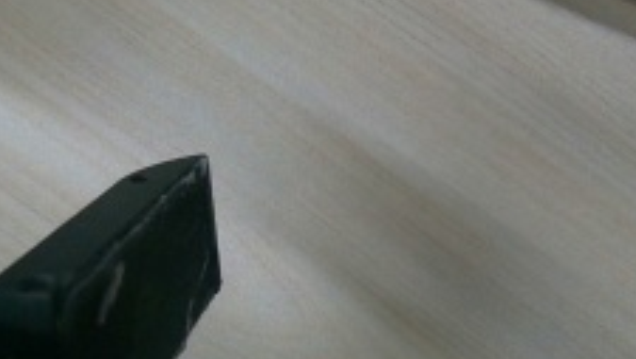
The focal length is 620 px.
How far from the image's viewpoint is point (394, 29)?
15.8 centimetres

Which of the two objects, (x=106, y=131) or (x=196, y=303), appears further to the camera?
(x=106, y=131)

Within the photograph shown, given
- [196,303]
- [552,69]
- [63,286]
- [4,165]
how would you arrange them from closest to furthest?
[63,286]
[196,303]
[552,69]
[4,165]

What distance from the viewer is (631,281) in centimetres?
15.1

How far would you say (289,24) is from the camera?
161mm

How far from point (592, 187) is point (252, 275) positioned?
91 mm

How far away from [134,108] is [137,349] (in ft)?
0.33

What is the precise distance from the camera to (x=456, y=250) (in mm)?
158

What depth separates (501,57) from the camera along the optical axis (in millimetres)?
154

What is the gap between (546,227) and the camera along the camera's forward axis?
15.4 cm

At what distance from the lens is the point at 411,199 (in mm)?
159

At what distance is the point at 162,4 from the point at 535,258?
0.385ft

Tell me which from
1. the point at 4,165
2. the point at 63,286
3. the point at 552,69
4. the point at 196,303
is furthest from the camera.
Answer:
the point at 4,165

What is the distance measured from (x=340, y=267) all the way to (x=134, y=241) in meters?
0.09

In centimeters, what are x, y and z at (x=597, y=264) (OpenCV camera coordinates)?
(7.3, 2.3, 15.3)

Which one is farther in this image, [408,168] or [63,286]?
[408,168]

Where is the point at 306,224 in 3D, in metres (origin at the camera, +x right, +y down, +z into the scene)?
(-0.002, 0.011, 0.163)

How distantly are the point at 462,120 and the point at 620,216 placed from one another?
49 mm

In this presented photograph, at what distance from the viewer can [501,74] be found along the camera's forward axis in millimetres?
154

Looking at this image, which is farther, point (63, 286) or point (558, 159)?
point (558, 159)

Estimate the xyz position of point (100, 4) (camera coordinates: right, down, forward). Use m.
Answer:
(-0.055, -0.046, 0.168)

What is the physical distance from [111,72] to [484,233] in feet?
0.34

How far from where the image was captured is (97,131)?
0.556ft
